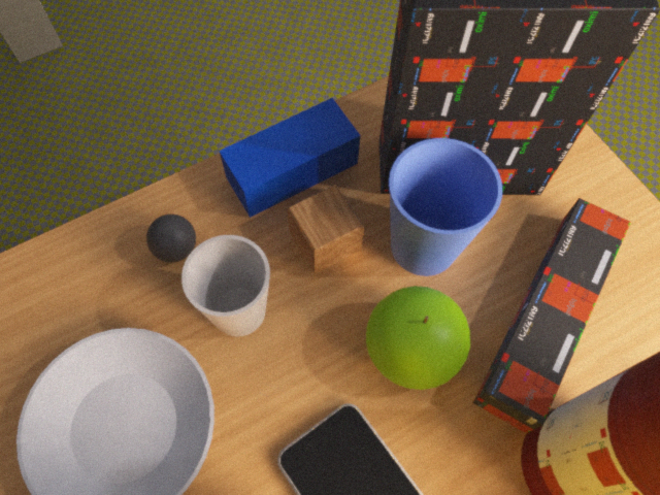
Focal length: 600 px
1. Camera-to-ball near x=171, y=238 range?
Close to 503 millimetres.
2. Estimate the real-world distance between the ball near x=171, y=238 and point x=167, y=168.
1079 millimetres
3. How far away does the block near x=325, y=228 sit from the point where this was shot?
Around 501 millimetres.
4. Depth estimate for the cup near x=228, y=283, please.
514 millimetres, roughly.
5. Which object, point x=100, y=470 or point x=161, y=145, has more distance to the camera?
I think point x=161, y=145.
